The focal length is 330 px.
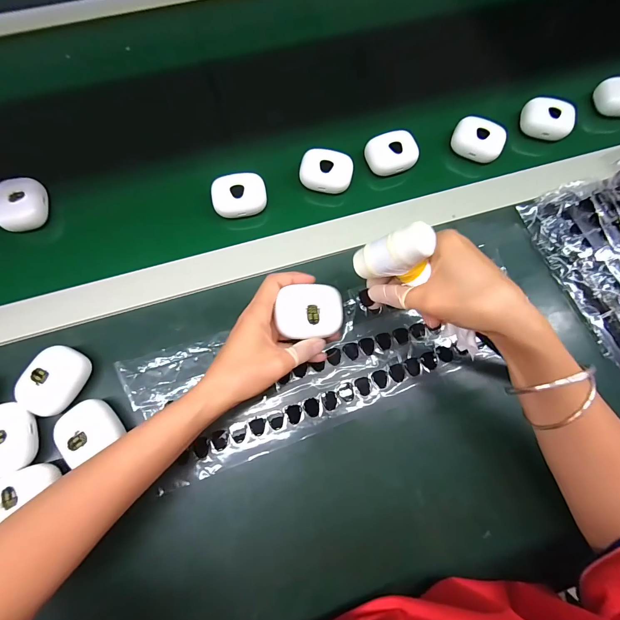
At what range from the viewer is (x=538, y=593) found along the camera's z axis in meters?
0.236

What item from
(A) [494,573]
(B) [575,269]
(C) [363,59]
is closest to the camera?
(A) [494,573]

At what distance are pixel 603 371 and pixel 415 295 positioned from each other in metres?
0.253

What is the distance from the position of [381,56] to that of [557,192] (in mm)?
493

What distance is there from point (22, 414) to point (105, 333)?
91mm

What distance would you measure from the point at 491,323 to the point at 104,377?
0.337 metres

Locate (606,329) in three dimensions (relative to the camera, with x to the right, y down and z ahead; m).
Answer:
(0.305, 0.020, 0.337)

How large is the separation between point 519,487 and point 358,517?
0.153 metres

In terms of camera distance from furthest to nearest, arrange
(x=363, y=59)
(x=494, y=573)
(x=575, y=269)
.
(x=363, y=59), (x=575, y=269), (x=494, y=573)

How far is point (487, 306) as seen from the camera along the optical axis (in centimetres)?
21.2

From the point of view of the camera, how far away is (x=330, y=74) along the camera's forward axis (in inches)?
25.84

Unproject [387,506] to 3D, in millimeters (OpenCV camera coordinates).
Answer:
(69, 175, 293)

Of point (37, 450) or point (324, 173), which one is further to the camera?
point (324, 173)

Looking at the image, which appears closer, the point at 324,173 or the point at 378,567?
the point at 378,567

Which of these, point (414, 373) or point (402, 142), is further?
point (402, 142)

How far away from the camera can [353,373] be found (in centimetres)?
32.5

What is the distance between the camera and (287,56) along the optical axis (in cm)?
61.6

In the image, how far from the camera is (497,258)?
0.355 meters

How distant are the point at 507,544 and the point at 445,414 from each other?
114mm

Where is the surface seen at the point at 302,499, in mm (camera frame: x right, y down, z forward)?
(-6, 169, 292)

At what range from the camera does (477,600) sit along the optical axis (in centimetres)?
22.5

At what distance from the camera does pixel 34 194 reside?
359 millimetres

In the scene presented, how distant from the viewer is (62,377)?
0.293 meters
